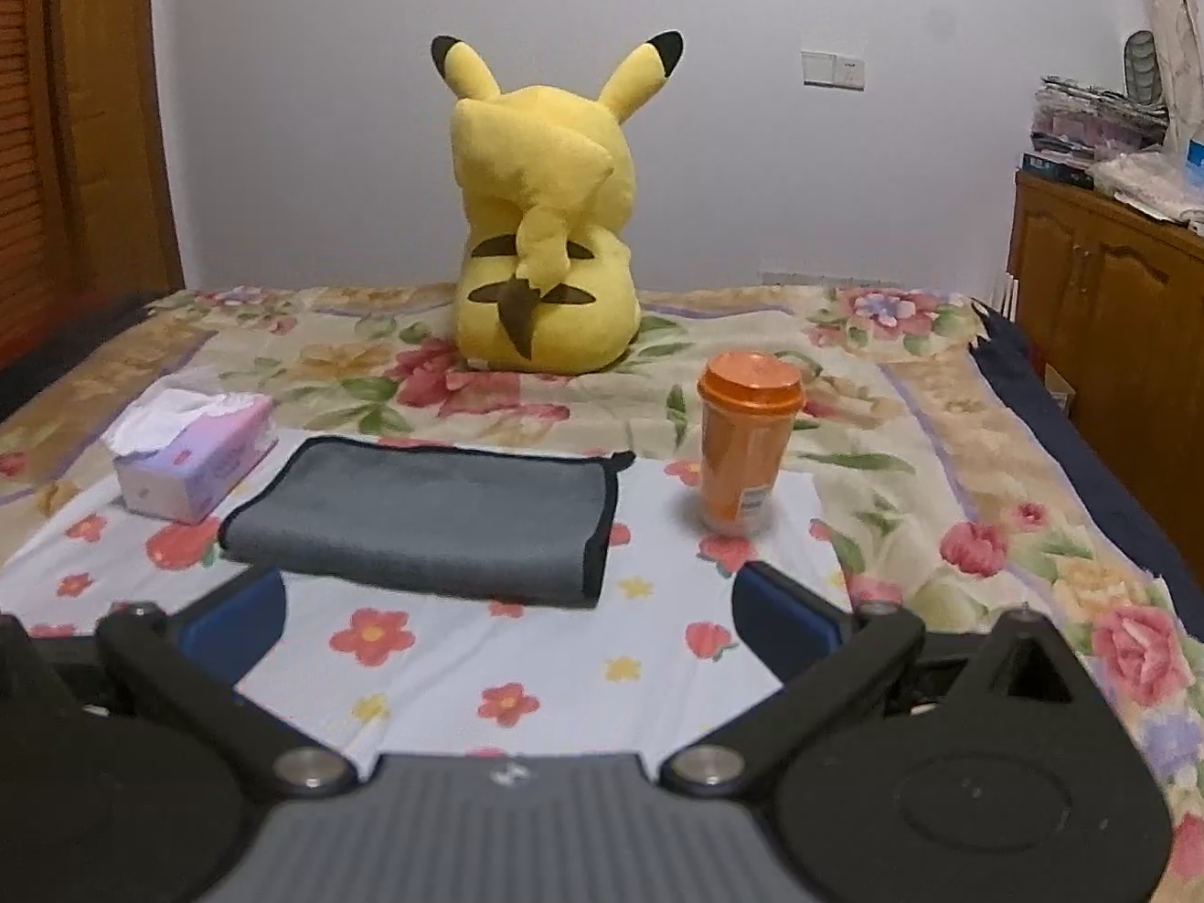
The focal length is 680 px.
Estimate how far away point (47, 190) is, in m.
0.88
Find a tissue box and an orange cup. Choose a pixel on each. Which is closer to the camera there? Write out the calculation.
Tissue box: pixel (181, 480), depth ≈ 52.5 cm
Orange cup: pixel (750, 393), depth ≈ 46.4 cm
Compare the depths: 46.4 < 52.5
Answer: orange cup
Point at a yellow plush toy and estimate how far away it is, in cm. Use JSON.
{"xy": [542, 158], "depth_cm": 73.2}
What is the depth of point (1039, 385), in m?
0.77
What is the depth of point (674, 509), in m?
0.56
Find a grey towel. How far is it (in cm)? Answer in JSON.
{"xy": [425, 517], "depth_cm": 53.7}
